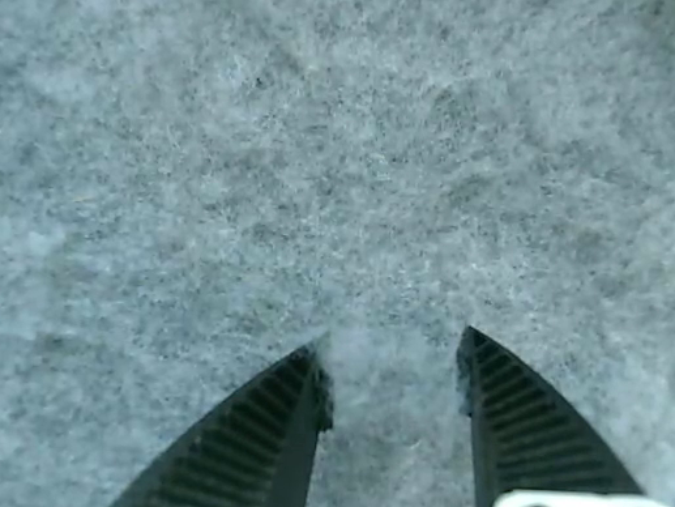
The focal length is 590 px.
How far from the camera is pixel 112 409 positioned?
0.137 m

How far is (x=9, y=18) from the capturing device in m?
0.144

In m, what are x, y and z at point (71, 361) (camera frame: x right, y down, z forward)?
(-0.061, 0.025, 0.138)

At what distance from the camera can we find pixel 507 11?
0.433 ft

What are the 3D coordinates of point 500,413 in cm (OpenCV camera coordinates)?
(2.7, 2.7, 9.8)

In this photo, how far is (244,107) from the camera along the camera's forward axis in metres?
0.137

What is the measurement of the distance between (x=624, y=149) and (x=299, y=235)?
7.4cm

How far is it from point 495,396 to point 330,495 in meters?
0.049

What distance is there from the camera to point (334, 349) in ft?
0.432

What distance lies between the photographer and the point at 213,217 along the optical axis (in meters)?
0.136

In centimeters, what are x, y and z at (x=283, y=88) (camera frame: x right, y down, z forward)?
(-1.2, -3.8, 13.6)

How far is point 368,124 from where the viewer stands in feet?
0.439

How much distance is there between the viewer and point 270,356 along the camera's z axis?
0.438ft

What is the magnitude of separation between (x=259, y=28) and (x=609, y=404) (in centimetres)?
11.4

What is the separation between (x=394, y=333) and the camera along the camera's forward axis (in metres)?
0.131

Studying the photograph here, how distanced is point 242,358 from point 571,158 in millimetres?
86

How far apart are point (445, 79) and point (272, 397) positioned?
3.11 inches
